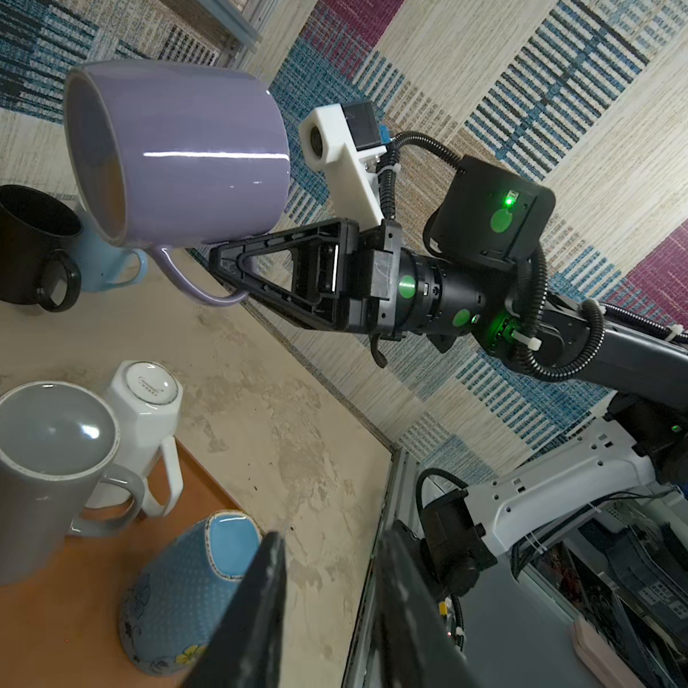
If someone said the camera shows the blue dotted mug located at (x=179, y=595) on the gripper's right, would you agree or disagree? disagree
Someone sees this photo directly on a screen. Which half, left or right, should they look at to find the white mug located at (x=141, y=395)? left
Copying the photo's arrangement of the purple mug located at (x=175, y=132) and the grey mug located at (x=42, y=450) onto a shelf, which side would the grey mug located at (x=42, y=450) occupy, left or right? left
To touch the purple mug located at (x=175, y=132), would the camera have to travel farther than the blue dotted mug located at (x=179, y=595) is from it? no
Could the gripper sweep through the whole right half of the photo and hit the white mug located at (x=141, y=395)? no
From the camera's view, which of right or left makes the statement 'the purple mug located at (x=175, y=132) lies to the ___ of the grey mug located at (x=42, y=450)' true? right
